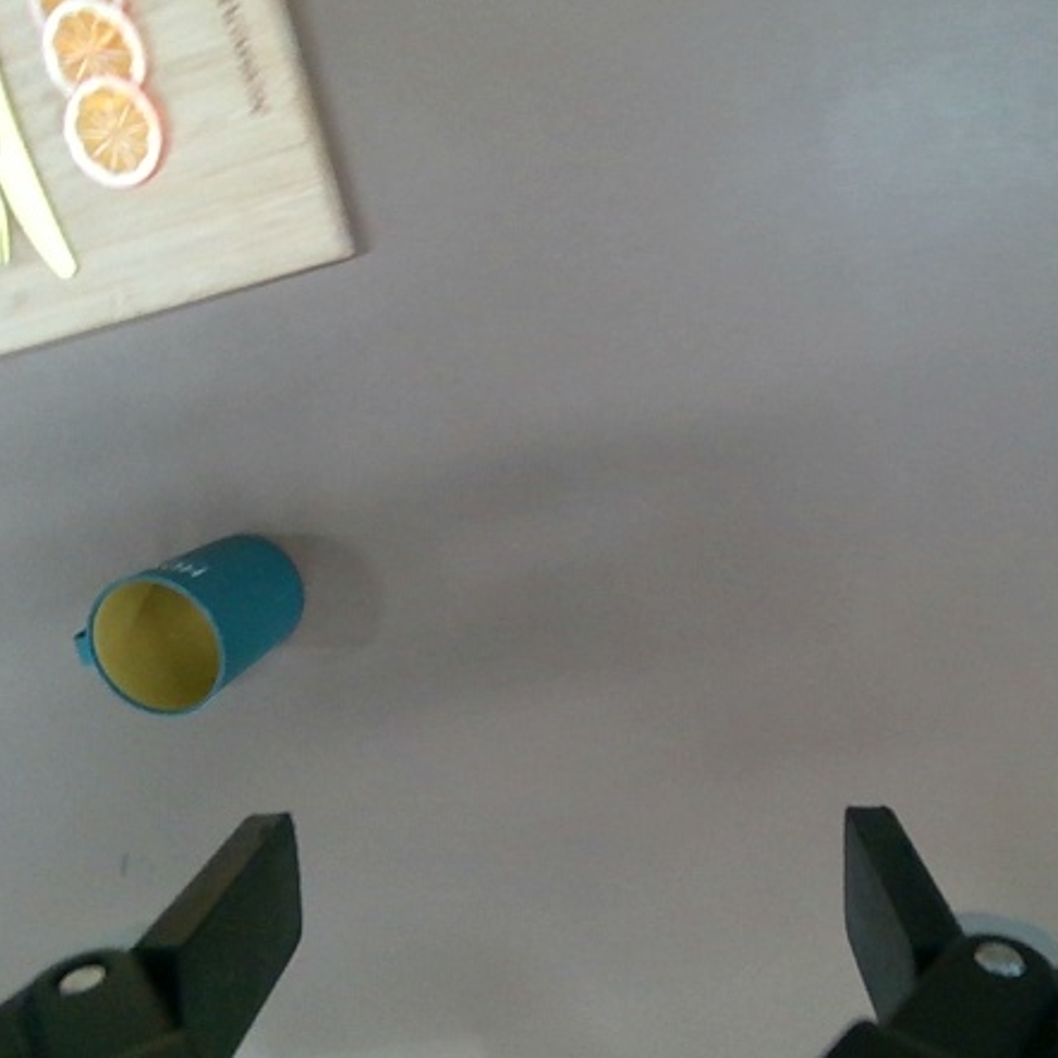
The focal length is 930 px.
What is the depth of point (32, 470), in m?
0.596
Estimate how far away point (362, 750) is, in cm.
60.9
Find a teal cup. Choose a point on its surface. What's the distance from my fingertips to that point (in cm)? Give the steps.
Where the fingertips would meet: at (572, 824), depth: about 16.4 cm
Teal cup: at (178, 628), depth: about 57.1 cm
Forward = object depth - fingertip depth = 57.1 - 16.4 = 40.7 cm
Right of the fingertips: about -27.1 cm
Down from the fingertips: about 2.8 cm
Straight-line distance = sqrt(forward^2 + right^2 + down^2) = sqrt(40.7^2 + (-27.1)^2 + 2.8^2) = 49.0 cm
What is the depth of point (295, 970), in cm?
65.7
